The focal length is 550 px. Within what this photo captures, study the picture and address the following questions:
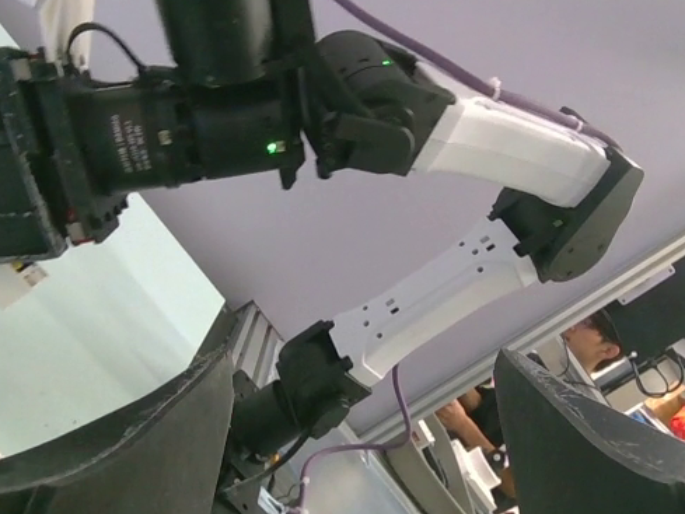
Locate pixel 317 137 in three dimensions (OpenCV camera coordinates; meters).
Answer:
(-0.013, -0.064, 0.297)

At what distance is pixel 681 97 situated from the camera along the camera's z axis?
789 mm

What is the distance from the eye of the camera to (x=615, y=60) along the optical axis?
30.33 inches

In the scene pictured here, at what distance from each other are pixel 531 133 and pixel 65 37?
0.29 metres

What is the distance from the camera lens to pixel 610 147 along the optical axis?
42.2 cm

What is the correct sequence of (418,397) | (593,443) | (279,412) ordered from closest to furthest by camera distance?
1. (593,443)
2. (279,412)
3. (418,397)

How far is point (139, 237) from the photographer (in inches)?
25.70

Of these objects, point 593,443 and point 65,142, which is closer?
point 593,443

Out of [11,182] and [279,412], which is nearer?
[11,182]

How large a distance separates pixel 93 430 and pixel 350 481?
729 mm

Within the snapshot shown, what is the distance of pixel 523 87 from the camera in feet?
2.55

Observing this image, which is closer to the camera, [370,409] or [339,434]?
[339,434]

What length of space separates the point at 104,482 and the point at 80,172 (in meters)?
0.24

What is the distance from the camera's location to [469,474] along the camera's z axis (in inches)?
54.28

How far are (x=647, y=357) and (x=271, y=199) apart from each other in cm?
72.4

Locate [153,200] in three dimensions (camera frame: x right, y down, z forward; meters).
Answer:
(-0.271, -0.080, 0.802)

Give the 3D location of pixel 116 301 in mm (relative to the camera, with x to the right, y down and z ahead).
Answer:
(-214, 43, 530)

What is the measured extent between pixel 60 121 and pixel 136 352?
0.29 m

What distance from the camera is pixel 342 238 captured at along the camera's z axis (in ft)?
2.73

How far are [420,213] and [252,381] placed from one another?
13.87 inches

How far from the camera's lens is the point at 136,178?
0.977 feet

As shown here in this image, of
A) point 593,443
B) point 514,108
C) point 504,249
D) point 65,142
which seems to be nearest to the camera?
point 593,443

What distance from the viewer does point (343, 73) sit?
0.985ft
